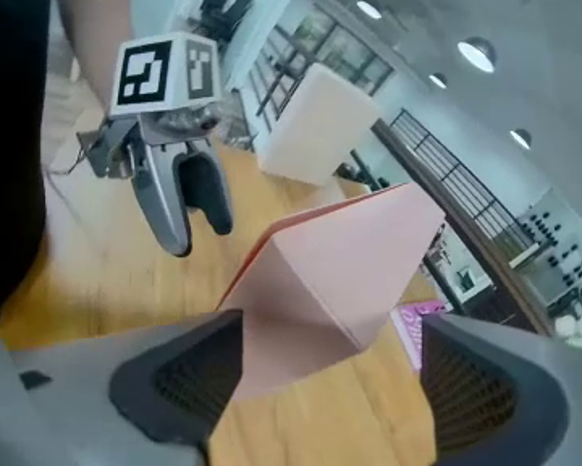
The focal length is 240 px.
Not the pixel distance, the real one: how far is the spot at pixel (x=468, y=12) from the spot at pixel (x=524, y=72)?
That's roughly 1711 millimetres.

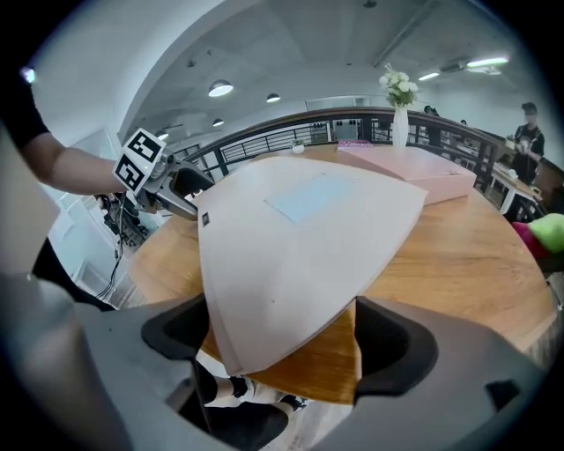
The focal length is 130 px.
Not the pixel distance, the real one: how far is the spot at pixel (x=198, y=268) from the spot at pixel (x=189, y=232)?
That's roughly 131 millimetres.

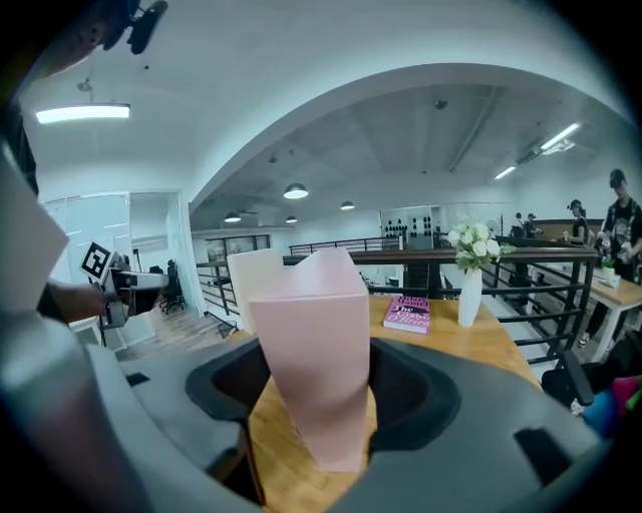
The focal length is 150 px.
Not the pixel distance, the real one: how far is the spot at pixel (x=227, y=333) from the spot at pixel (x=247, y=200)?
That's roughly 5607 millimetres.

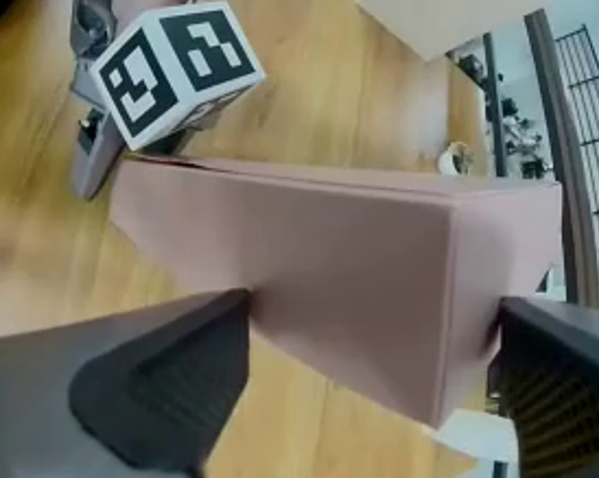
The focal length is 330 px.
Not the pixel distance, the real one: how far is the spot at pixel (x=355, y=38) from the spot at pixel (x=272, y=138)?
That's roughly 284 millimetres.

